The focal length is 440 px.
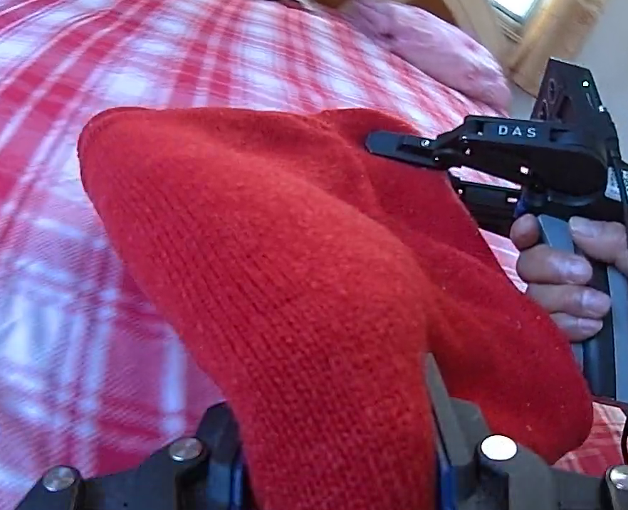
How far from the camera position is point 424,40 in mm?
1258

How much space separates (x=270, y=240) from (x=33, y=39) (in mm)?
535

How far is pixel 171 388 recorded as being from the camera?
210 mm

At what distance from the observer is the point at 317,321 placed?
0.088 m

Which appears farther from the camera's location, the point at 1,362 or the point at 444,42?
the point at 444,42

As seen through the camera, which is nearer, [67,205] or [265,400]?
[265,400]

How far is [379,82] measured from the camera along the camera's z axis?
90.7cm

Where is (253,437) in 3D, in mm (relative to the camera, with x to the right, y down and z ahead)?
(-13, 36, 81)

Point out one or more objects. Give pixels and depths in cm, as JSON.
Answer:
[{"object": "red knit garment", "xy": [306, 284], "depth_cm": 9.3}]

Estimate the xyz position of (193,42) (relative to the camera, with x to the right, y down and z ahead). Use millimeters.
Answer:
(-203, -349, 638)

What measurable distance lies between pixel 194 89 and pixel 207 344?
46.0cm

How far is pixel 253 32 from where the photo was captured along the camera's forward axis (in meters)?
0.812

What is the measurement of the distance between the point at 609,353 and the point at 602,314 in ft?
0.071

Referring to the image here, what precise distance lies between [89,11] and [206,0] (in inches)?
16.59

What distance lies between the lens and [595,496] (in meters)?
0.062

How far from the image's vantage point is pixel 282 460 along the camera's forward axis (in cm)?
7.8

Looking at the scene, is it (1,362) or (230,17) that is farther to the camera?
(230,17)

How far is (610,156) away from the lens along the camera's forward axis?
0.189 m
